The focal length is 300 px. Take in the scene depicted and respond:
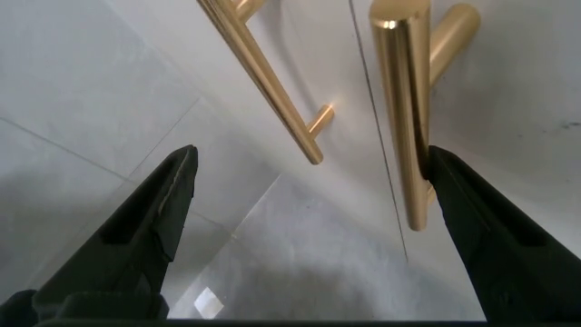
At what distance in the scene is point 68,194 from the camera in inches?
19.00

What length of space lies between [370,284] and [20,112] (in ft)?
2.355

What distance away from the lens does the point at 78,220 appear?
0.520 m

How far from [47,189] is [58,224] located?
8.0 cm

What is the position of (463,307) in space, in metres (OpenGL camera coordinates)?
(0.360, -0.297, -0.611)

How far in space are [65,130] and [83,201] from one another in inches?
5.20

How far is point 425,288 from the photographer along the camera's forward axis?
64.1 cm

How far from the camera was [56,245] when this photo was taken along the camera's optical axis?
524 millimetres

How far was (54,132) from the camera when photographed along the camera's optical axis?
43.1cm

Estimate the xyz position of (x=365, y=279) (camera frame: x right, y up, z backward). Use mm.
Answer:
(179, -273, -701)

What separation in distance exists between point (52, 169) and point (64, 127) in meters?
0.069

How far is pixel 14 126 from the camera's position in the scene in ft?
1.300

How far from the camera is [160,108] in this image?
522 millimetres

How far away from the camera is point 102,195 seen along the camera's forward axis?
1.708ft

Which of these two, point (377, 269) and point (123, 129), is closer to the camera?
point (123, 129)

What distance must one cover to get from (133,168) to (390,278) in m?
0.591

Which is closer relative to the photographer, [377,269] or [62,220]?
[62,220]

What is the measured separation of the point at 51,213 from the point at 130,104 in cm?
22.1

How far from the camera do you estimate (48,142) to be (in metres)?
0.432

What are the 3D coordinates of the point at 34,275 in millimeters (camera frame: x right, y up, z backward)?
(-464, -203, -536)

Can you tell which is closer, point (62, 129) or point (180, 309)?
point (62, 129)
